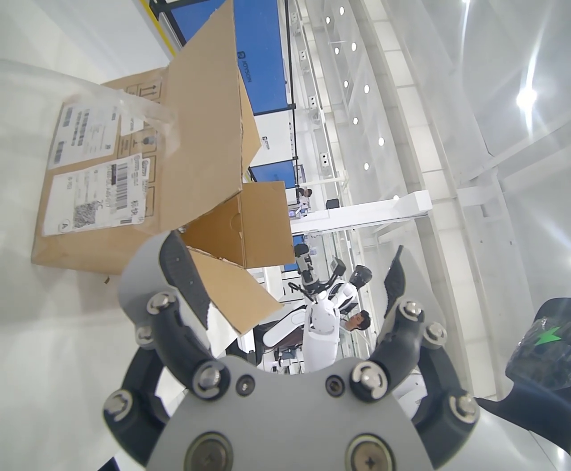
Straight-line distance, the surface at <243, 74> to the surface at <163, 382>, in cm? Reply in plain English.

The 3D distance between the surface at <243, 74> and the surface at <163, 382> comes to 295.0 cm.

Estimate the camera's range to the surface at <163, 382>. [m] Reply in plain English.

From the lens, the surface at <163, 382> is about 0.391 m away.

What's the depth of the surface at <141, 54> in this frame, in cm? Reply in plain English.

In camera coordinates, the surface at <141, 54> has a depth of 141.5 cm.

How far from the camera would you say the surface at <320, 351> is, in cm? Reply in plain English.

Measured from the camera, the surface at <320, 351> is 64.3 cm away.

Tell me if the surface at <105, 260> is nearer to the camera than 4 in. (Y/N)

N.

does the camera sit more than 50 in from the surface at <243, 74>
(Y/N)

Y.

